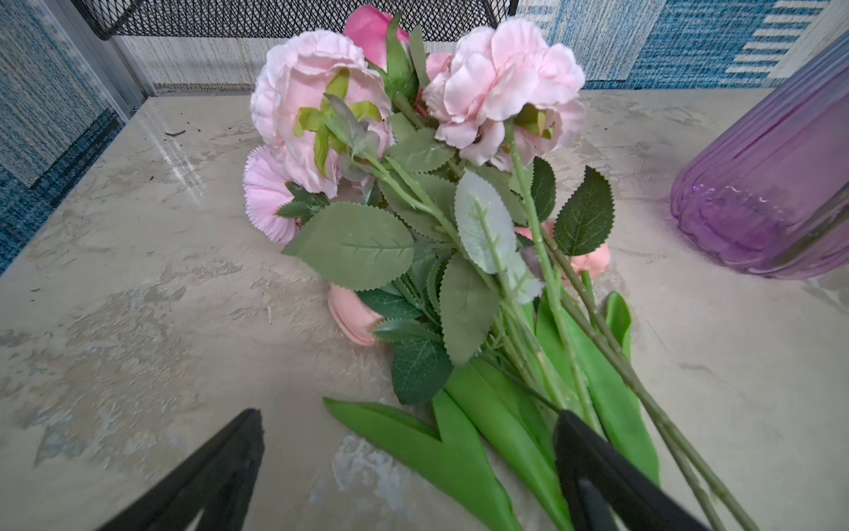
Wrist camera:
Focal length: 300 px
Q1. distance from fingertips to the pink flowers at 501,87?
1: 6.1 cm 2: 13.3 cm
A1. 2

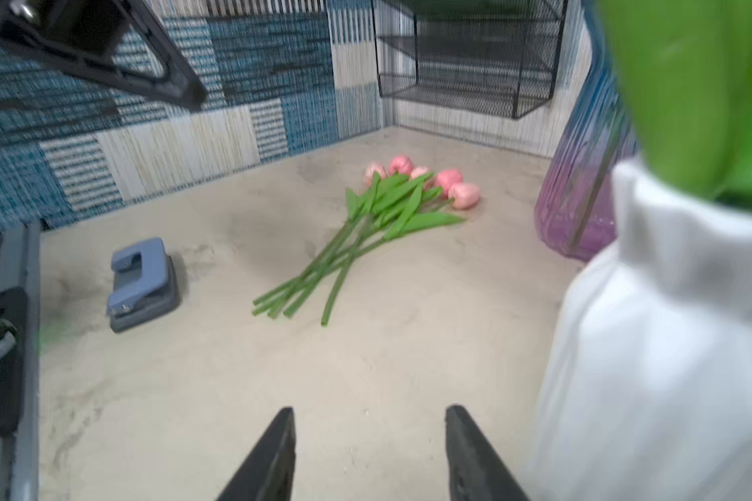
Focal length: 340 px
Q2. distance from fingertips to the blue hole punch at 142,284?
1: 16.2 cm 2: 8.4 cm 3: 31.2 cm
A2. 3

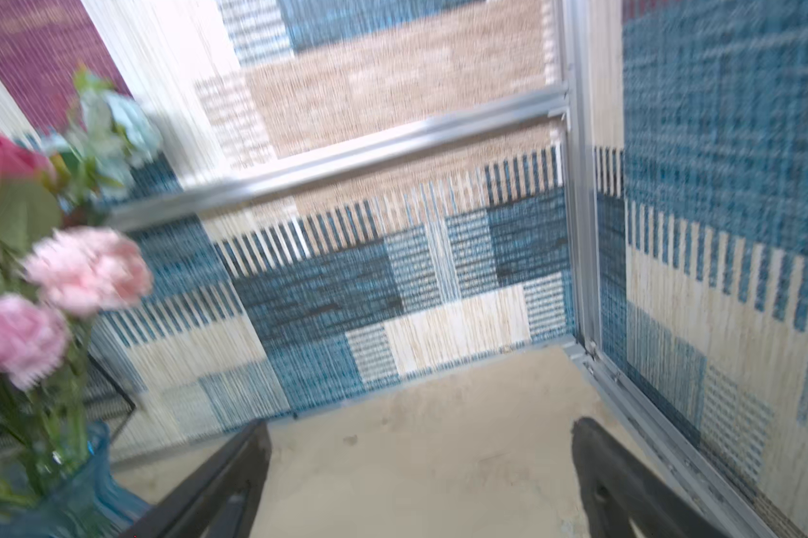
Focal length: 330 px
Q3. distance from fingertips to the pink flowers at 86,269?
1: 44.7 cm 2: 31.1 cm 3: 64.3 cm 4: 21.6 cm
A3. 2

